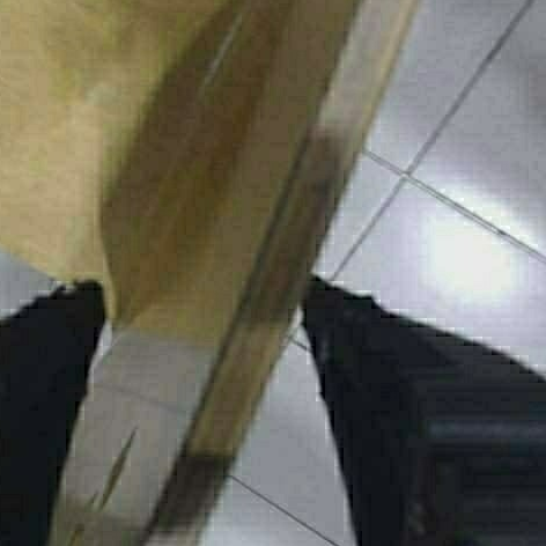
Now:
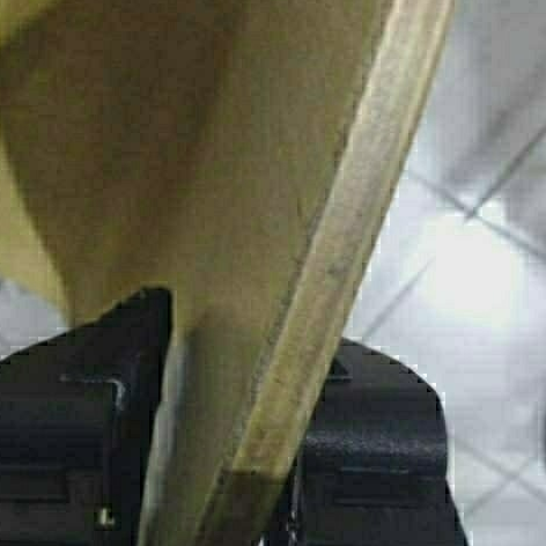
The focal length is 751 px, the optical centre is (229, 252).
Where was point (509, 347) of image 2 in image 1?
[403, 256]
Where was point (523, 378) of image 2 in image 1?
[421, 290]
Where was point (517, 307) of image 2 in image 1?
[405, 212]
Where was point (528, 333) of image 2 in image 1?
[419, 240]
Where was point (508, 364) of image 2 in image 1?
[405, 275]
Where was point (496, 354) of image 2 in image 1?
[392, 265]
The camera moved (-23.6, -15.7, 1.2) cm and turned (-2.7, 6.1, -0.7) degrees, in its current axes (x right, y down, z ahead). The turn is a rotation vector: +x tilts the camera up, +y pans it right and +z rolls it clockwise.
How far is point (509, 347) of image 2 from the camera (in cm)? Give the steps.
Match in image 1: (403, 256)
Lens distortion: small
With the camera's turn undone = (403, 256) rotated by (2.7, -6.1, 0.7) degrees = (321, 222)
Shift in x = 321 - 509 = -188 px
Pixels from centre = 321 - 229 = 92 px
Depth = (focal length × move right - pixels from centre × move ahead) / shift = (751 × (-23.6) - 92 × 1.2) / (-188) = (-17723.6 - 110.4) / (-188) = -17834 / (-188) = 94.9 cm
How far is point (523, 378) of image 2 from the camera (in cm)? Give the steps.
Match in image 1: (421, 290)
Lens distortion: small
With the camera's turn undone = (421, 290) rotated by (2.7, -6.1, 0.7) degrees = (337, 256)
Shift in x = 337 - 523 = -186 px
Pixels from centre = 337 - 229 = 108 px
Depth = (focal length × move right - pixels from centre × move ahead) / shift = (751 × (-23.6) - 108 × 1.2) / (-186) = (-17723.6 - 129.6) / (-186) = -17853.2 / (-186) = 96.0 cm
